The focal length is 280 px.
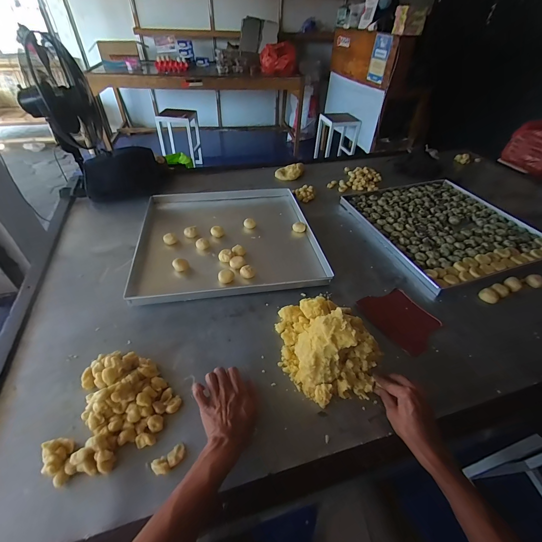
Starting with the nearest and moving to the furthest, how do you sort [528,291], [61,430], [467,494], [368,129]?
[467,494] < [61,430] < [528,291] < [368,129]

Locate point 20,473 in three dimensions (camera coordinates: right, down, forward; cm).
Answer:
(-37.9, 30.6, 42.6)

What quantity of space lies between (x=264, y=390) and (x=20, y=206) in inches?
60.71

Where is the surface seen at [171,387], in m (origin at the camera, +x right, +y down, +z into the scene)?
(-0.188, 0.219, 0.530)

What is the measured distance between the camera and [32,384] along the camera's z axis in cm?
52.2

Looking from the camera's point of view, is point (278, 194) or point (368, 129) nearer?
point (278, 194)

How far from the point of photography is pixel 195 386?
0.488 m

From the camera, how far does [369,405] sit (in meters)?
0.518

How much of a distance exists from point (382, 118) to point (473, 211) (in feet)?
6.011

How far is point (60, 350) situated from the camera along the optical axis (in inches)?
22.53

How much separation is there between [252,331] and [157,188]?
724mm

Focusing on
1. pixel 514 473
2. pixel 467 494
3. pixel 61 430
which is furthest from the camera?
pixel 514 473

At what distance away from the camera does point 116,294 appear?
2.245ft

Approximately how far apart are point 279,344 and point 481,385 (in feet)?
1.346

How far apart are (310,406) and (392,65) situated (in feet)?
8.215

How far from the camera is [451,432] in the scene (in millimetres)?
718

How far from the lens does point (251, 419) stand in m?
0.471

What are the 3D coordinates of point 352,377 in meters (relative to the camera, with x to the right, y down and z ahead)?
(0.157, 0.206, 0.541)

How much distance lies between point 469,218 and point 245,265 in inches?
32.80

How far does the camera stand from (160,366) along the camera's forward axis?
563 mm

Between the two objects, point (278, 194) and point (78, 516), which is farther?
point (278, 194)

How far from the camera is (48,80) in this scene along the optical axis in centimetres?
115.9

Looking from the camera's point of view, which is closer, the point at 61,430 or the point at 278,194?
the point at 61,430
